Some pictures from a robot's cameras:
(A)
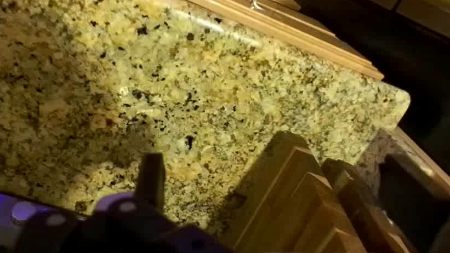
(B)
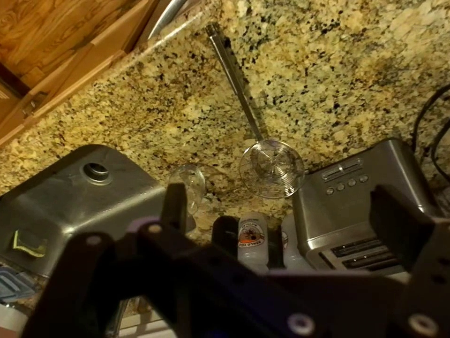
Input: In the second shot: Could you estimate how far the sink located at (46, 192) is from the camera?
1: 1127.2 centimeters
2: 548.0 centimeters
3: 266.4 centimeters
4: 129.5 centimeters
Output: 4
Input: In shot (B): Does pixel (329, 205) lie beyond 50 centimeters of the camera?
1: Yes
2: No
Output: 1
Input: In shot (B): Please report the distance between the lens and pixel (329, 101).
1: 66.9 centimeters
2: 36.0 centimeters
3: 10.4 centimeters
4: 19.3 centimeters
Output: 1
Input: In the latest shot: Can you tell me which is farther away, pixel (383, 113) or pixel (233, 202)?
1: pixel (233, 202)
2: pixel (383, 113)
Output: 1
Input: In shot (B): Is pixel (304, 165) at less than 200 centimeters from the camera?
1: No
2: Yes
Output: 2
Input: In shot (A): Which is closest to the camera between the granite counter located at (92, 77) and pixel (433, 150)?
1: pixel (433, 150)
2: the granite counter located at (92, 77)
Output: 2
